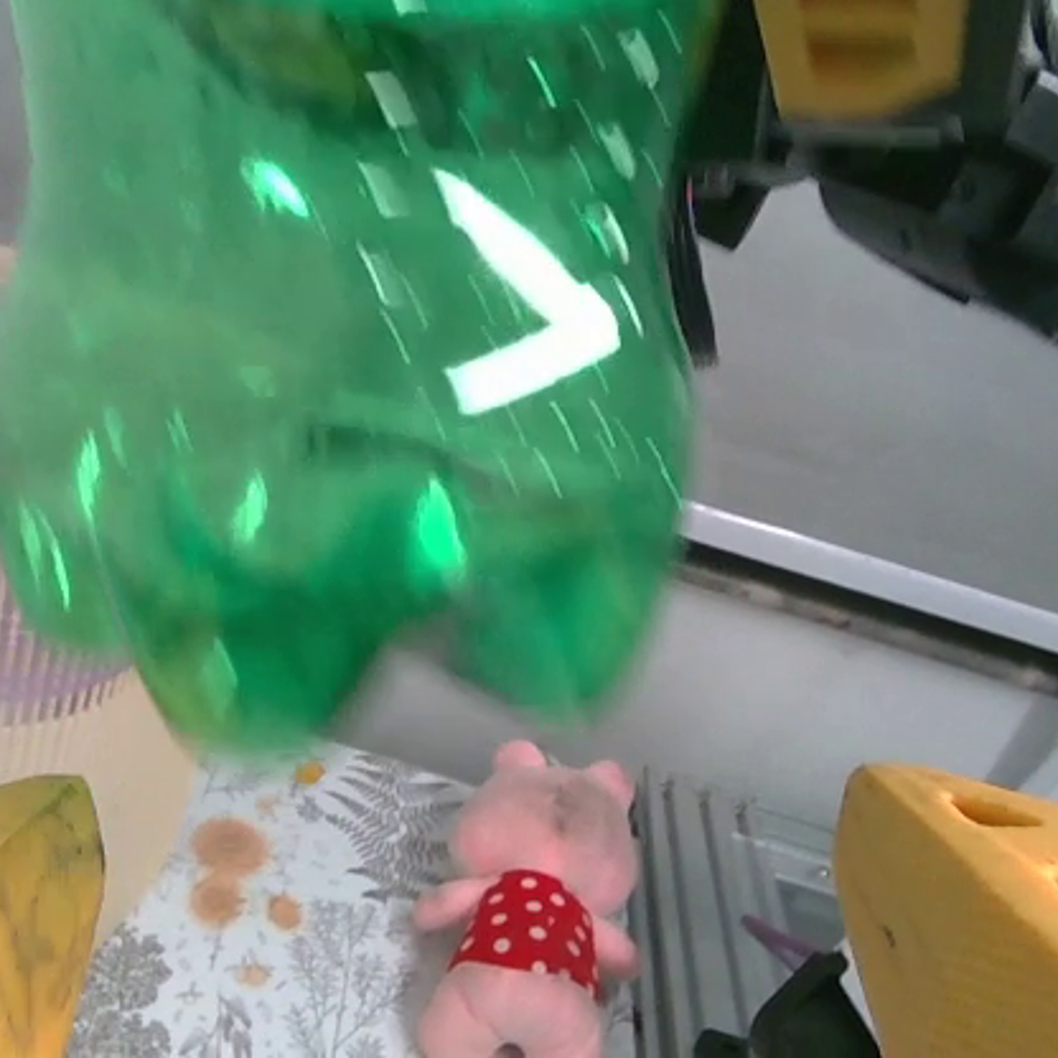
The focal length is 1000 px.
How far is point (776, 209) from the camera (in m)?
0.658
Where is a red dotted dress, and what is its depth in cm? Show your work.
Position in the image: (535, 929)
Opposite edges: (475, 915), (590, 936)
Apparent size = sqrt((590 - 475)^2 + (936 - 915)^2) = 117 px
Actual size: about 6.3 cm
Distance from the camera = focal length * actual size / apparent size = 1000 * 6.3 / 117 = 53.8 cm
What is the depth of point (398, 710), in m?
0.840
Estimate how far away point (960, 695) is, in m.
0.790
